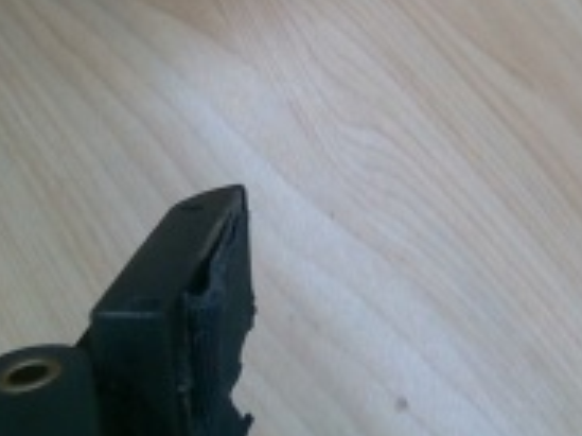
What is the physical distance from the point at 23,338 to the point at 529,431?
0.485ft

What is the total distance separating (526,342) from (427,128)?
82 millimetres

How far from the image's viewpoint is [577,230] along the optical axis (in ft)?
0.790

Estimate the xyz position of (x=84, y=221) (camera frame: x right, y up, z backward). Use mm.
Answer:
(-59, -1, -211)

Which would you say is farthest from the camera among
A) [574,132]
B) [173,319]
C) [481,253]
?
[574,132]

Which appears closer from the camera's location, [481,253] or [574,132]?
[481,253]

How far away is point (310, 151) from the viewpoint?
23.5 centimetres

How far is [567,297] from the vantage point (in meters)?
0.229

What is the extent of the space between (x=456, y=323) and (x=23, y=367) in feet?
0.552

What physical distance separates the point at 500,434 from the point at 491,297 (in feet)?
0.142

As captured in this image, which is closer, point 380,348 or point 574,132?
point 380,348

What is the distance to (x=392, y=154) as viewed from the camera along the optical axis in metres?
0.240

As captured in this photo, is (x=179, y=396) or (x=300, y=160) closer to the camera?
(x=179, y=396)

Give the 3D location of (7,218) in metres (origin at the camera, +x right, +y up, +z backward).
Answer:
(-0.079, 0.000, -0.208)

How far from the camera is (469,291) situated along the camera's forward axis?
0.733 feet

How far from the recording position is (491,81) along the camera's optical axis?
0.263m

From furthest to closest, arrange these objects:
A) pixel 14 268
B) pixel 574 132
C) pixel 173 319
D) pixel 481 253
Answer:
pixel 574 132, pixel 481 253, pixel 14 268, pixel 173 319

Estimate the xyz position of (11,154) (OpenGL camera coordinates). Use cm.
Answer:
(-8.2, 1.9, -21.6)

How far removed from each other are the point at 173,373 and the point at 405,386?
0.147m

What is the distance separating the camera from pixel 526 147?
0.827 feet

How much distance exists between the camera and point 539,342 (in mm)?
220

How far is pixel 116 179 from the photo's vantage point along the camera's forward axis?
0.218 metres
